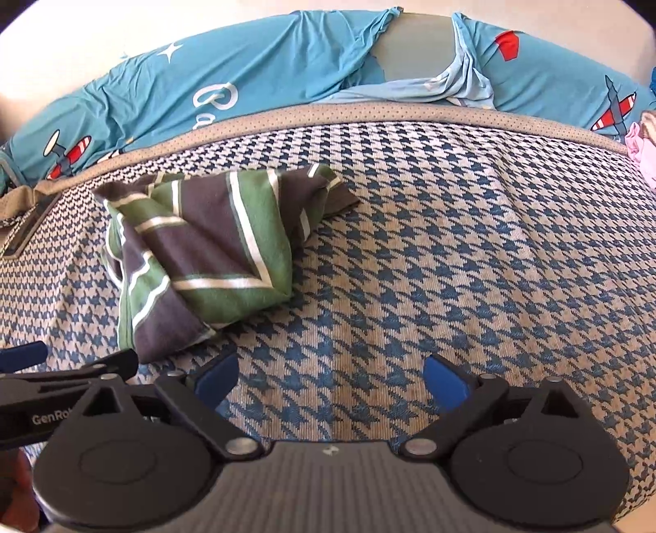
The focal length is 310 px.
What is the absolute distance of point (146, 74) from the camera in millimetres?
335

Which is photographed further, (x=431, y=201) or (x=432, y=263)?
(x=431, y=201)

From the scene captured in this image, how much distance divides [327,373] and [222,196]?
14.9cm

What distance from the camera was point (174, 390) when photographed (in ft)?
0.244

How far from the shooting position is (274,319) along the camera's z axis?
224 millimetres

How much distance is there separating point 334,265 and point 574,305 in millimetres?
214

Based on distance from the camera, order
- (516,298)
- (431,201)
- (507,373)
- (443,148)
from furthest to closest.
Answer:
1. (443,148)
2. (431,201)
3. (516,298)
4. (507,373)

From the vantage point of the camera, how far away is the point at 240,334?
217mm

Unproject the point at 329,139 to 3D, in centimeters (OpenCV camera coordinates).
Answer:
(-0.2, -18.5, 35.5)

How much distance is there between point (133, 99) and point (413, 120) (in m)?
0.454

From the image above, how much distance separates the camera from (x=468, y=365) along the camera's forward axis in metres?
0.187

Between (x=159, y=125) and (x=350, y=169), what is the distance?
34.1cm

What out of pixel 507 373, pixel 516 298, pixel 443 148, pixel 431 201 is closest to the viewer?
pixel 507 373

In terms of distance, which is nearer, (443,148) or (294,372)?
(294,372)

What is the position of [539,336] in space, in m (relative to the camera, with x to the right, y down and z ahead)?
(0.159, 0.039, 0.190)

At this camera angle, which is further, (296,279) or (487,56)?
(487,56)

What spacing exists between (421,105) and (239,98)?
0.266 meters

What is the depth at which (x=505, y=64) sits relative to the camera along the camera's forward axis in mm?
329

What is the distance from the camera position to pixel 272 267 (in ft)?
0.673

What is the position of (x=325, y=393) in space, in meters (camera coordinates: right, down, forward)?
(-0.003, 0.068, 0.182)

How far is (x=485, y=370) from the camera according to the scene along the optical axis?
18.3 cm

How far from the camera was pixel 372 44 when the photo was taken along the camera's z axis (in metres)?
0.328

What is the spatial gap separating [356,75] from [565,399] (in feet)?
1.471
